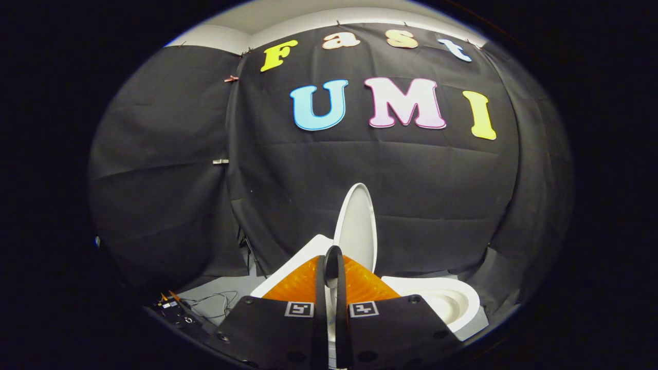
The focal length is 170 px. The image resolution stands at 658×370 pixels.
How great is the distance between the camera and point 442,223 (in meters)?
0.669

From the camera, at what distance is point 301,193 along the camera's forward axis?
0.842m

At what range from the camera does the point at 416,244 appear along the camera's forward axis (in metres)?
0.730

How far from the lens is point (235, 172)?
914 mm

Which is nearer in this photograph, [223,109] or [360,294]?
[360,294]

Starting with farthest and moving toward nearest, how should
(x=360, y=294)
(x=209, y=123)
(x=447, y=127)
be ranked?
(x=209, y=123) > (x=447, y=127) > (x=360, y=294)

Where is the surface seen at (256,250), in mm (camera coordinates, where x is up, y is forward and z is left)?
(-434, 945, 503)

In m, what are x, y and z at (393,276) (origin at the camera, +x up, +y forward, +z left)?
(-0.563, 0.818, -0.342)

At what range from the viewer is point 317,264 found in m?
0.120

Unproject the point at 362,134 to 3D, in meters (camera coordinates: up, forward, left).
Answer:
(0.285, 0.690, -0.124)

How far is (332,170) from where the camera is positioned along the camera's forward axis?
768 millimetres

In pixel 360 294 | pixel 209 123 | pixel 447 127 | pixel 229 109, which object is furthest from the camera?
pixel 229 109

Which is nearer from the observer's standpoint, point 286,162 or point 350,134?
point 350,134

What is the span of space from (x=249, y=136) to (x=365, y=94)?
696 mm

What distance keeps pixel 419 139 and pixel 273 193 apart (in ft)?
2.627

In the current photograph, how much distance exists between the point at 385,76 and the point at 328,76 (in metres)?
0.289

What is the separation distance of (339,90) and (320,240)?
2.478 feet

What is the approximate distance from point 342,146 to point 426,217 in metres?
0.535

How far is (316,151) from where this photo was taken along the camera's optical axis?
0.768 m

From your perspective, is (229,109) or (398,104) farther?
(229,109)

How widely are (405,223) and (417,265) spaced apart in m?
0.320

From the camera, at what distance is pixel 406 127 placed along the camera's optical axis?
626 millimetres

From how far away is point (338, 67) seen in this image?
0.641m
